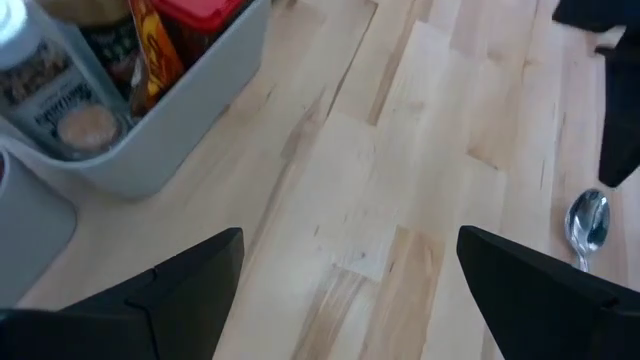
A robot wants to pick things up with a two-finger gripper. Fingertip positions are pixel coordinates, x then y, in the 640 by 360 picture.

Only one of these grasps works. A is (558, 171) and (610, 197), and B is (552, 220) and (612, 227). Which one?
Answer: B

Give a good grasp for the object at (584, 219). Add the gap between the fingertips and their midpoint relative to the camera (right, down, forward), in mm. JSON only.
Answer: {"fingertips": [[554, 211], [610, 237]], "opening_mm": 55, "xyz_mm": [233, 37, 288]}

